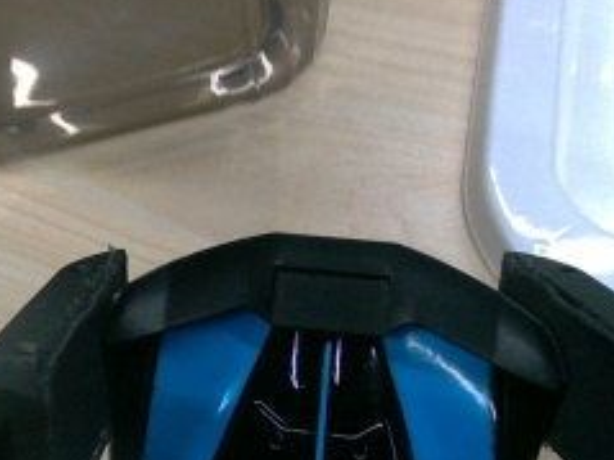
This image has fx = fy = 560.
Find the depth of the spot at (50, 163). I need it in metres. Leave out the unit.
0.161

Ranking the spot at (481, 183) and the spot at (42, 391) by distance from the camera, which comes out farther?
spot at (481, 183)

What's the z-distance of the spot at (574, 26) from the camera? I need it in metres. Leave out the unit.
0.170

please estimate depth for the spot at (409, 21)
I need it in metres. Leave out the unit.
0.176

